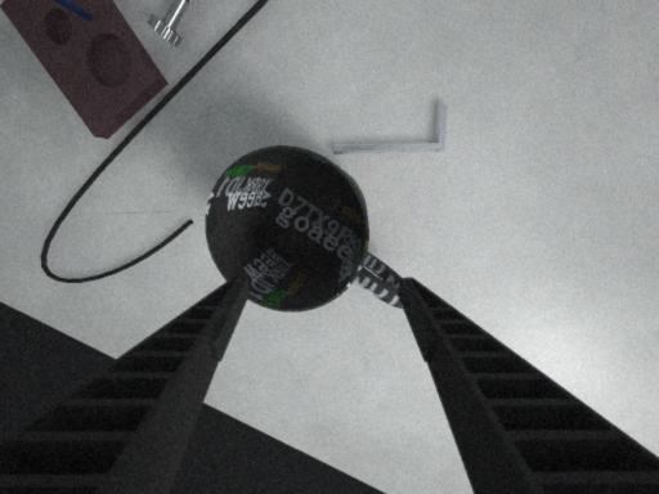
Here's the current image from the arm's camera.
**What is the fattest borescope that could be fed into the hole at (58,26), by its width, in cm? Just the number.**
2.1

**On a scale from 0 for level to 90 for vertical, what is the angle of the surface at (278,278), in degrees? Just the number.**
89

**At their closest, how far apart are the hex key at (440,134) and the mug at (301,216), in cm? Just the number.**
0.6

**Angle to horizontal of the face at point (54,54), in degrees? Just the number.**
0

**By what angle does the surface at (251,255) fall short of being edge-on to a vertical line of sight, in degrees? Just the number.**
1

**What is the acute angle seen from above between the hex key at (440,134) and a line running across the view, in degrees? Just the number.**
1

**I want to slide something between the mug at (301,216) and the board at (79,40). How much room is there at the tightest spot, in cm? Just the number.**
9.8

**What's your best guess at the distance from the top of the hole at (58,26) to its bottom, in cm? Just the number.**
0.9

